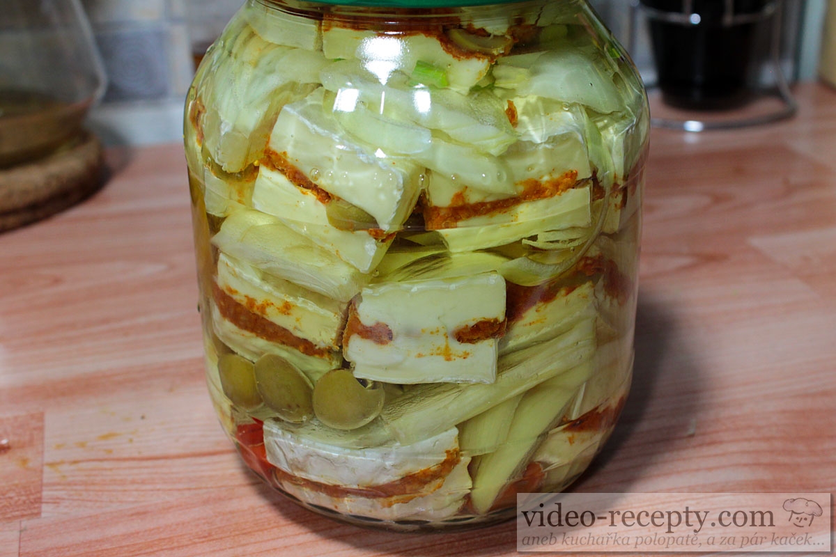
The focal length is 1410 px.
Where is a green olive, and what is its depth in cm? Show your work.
Position in the image: (347, 400)
Endpoints: (313, 397), (382, 403)
Span in pixels = sqrt((382 - 313)**2 + (403 - 397)**2) = 69 px
Real span ~ 2.0 cm
Distance = focal length * real span / span in pixels = 1410 * 2.0 / 69 = 40.9 cm
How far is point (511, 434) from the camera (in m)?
0.42
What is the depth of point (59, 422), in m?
0.52
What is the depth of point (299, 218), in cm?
39.8
